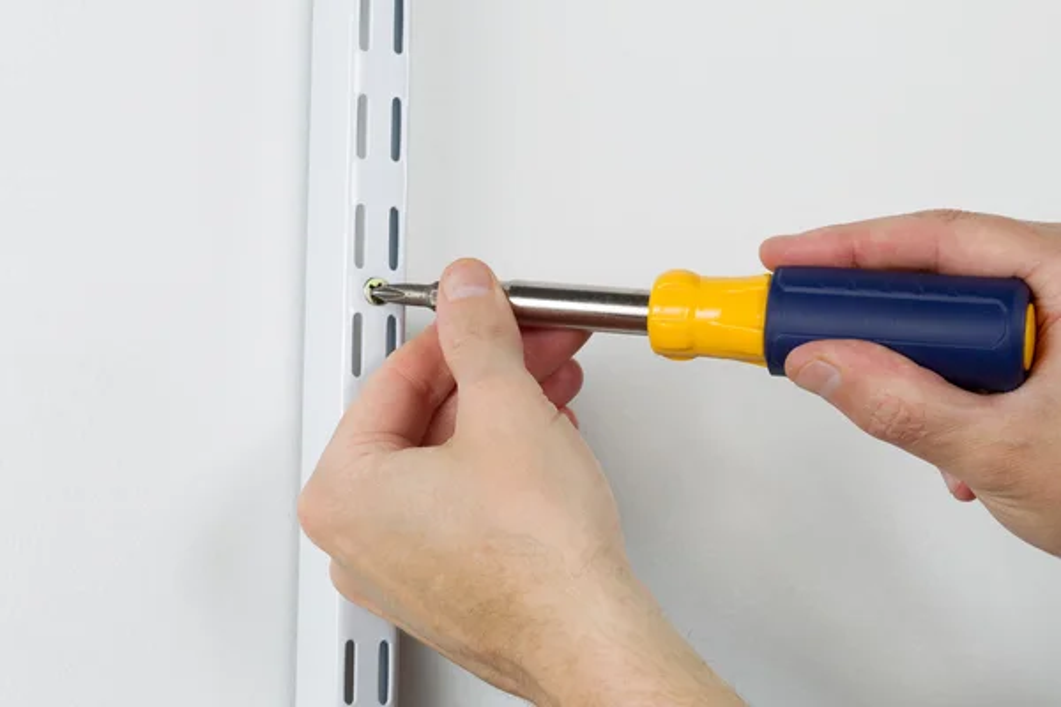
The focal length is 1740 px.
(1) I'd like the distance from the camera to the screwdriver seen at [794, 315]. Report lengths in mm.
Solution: I'd say 506mm.
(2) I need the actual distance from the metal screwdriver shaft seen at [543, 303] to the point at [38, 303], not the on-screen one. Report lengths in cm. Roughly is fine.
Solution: ~16cm
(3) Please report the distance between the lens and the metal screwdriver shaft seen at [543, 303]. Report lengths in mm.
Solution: Around 545mm.
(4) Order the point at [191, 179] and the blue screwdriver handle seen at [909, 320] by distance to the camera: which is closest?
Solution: That would be the blue screwdriver handle seen at [909, 320].
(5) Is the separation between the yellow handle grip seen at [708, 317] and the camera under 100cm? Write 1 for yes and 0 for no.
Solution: 1
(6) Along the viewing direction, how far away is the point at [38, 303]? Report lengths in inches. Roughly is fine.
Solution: Looks like 21in.
